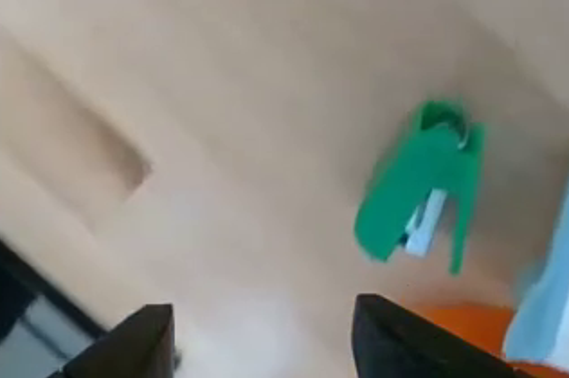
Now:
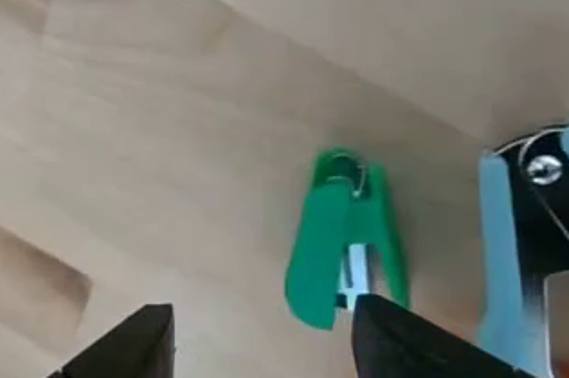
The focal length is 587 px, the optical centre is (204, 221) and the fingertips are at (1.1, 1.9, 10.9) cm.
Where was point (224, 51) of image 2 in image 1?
out of view
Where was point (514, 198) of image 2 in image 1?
out of view
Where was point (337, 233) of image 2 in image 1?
[426, 178]
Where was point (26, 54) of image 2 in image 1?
out of view
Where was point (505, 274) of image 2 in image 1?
[567, 248]
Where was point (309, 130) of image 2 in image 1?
[426, 76]
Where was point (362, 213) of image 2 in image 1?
[458, 164]
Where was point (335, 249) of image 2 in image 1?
[419, 193]
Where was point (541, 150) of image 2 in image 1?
out of view
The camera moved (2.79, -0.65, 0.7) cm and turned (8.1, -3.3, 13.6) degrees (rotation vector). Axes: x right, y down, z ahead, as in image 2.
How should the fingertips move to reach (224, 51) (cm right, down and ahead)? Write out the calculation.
In image 1: out of view, so can't triangulate
Depth by eye ≈ 12.2 cm
Right of the camera = (x - centre x) × depth / focal length = (224 - 204) × 12.2 / 587 = 0.4 cm
Down from the camera = (y - centre y) × depth / focal length = (51 - 221) × 12.2 / 587 = -3.5 cm
Offset = (right, down, depth) - fingertips = (0.4, -3.5, 12.2) - (1.1, 1.9, 10.9) = (-0.7, -5.4, 1.3) cm
Between the fingers? no
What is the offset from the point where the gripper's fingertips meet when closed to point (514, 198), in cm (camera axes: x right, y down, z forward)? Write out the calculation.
In image 1: out of view, so can't triangulate
Depth by eye ≈ 10.7 cm
Right of the camera = (x - centre x) × depth / focal length = (514 - 204) × 10.7 / 587 = 5.7 cm
Down from the camera = (y - centre y) × depth / focal length = (198 - 221) × 10.7 / 587 = -0.4 cm
Offset = (right, down, depth) - fingertips = (5.7, -0.4, 10.7) - (1.1, 1.9, 10.9) = (4.6, -2.3, -0.2) cm
Between the fingers? no
